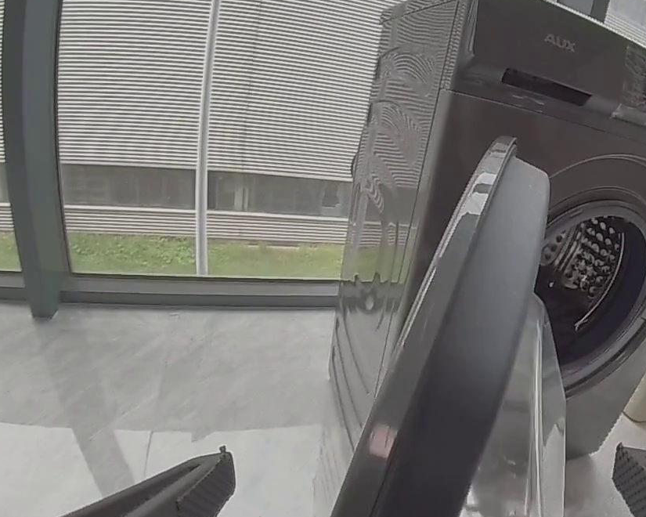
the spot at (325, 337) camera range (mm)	1153
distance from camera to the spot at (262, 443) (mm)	811
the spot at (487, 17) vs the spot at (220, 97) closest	spot at (487, 17)
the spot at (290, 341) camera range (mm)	1124
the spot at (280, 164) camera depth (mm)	1152
